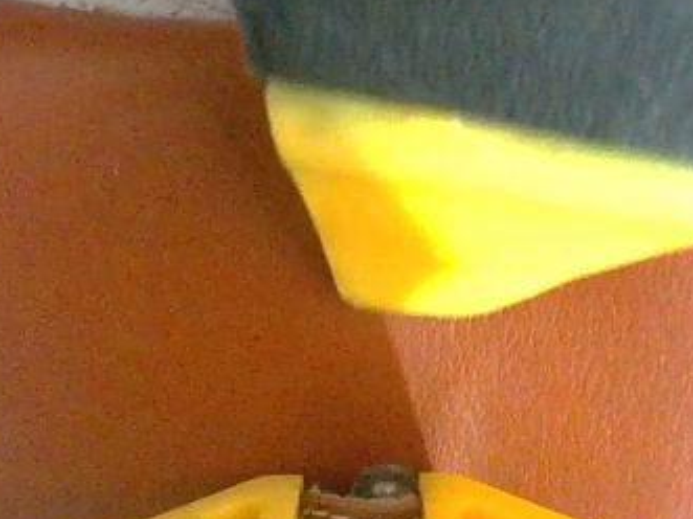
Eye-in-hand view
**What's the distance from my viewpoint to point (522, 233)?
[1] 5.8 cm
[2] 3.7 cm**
1

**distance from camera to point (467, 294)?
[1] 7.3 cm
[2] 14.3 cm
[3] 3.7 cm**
1

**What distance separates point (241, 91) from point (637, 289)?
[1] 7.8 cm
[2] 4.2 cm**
2

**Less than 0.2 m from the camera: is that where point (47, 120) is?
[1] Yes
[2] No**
1

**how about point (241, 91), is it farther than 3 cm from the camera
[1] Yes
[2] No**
1

